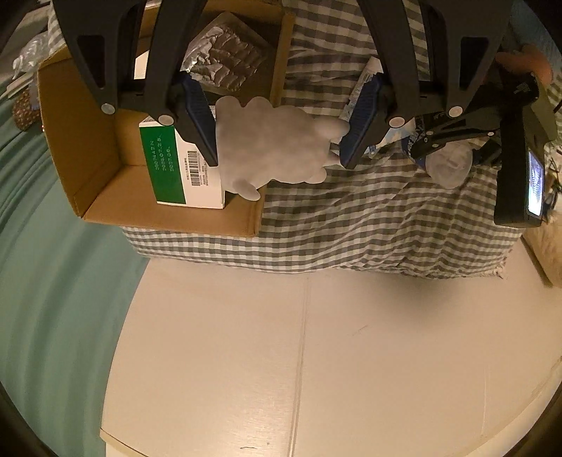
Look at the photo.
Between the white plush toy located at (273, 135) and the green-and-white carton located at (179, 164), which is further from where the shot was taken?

green-and-white carton

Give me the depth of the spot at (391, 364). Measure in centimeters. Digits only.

26.7

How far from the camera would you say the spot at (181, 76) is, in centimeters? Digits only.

6.0

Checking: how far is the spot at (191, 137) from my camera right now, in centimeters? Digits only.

8.6

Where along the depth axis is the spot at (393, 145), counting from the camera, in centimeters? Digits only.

23.6

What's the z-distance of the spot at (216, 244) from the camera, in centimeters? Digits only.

32.6

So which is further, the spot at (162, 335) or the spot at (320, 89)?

spot at (162, 335)

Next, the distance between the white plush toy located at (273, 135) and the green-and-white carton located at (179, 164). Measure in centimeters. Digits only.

10.8

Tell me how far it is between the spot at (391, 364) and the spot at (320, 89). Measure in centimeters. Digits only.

40.7

